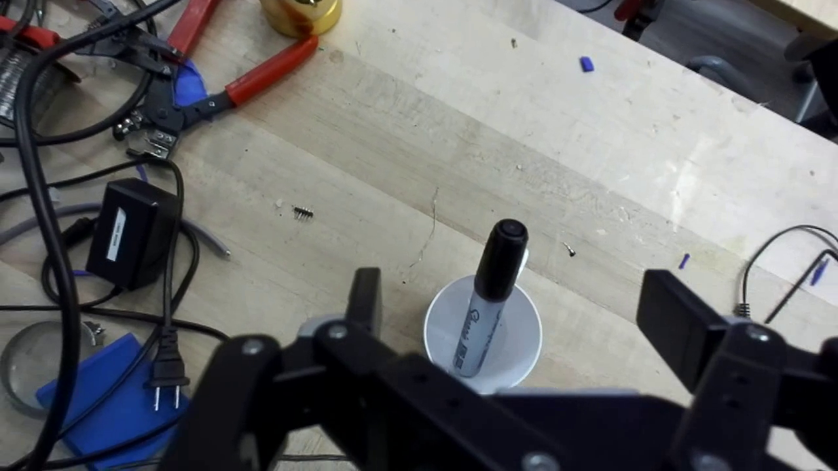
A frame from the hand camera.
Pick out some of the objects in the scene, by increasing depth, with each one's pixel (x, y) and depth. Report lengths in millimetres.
black capped marker: [503, 254]; 252 mm
white cup: [514, 350]; 310 mm
black power adapter: [137, 220]; 324 mm
small blue plastic piece: [129, 413]; 337 mm
black power plug: [168, 368]; 340 mm
solder wire spool: [15, 57]; 350 mm
red handled pliers: [164, 120]; 373 mm

